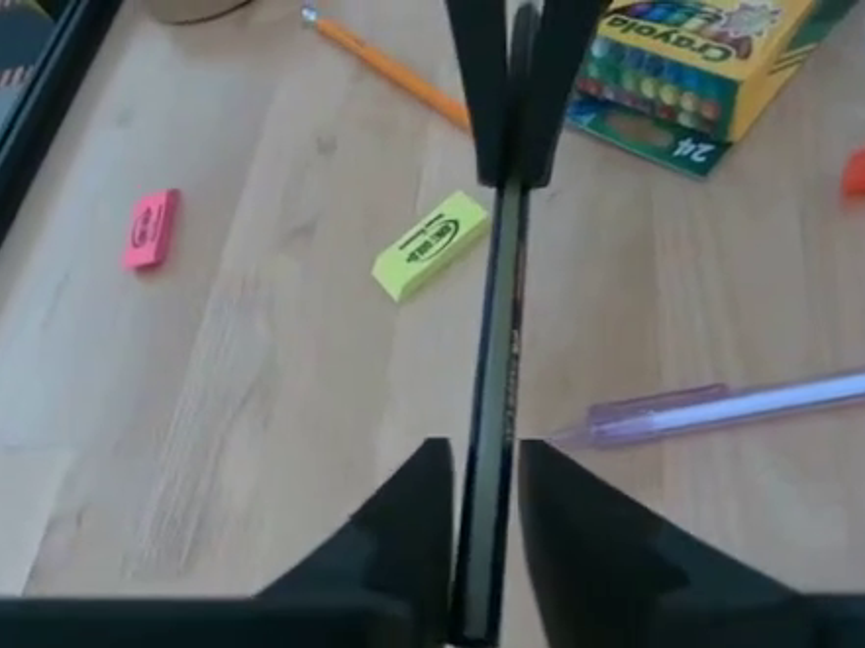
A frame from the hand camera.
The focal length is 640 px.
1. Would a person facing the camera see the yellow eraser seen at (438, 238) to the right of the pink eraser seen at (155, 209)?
no
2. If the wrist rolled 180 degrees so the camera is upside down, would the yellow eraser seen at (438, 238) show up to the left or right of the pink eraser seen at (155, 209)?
left
